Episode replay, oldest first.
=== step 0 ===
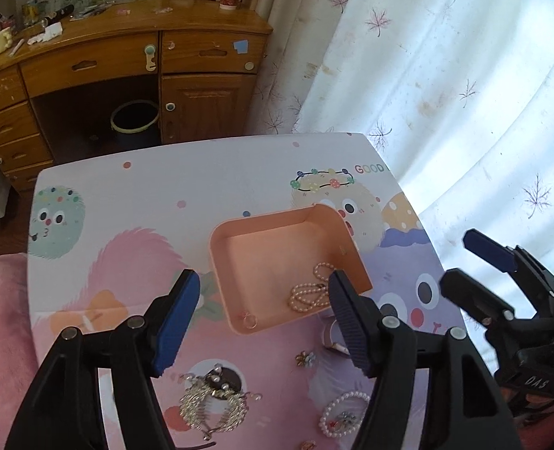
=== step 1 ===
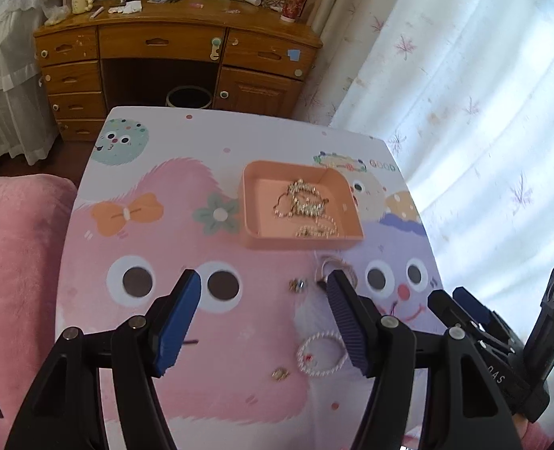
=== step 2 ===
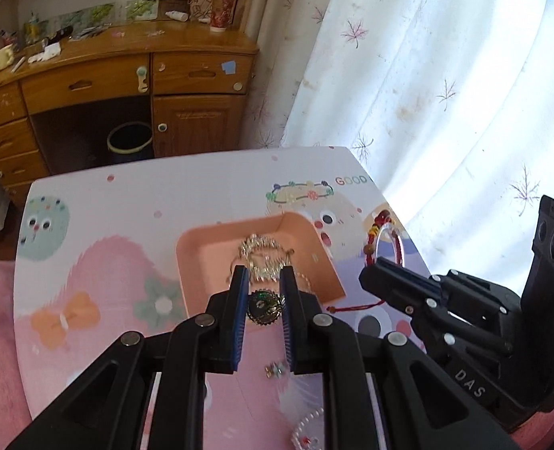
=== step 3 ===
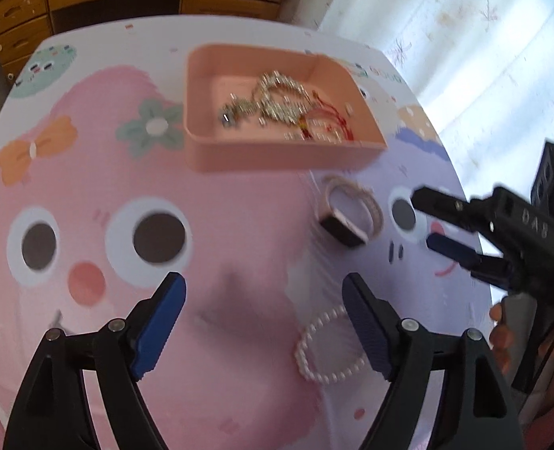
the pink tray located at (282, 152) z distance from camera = 0.207 metres.
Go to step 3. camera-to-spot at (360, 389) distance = 0.198 metres.
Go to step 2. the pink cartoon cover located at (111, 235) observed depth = 0.311 metres.
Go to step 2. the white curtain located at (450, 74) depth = 0.287 metres.
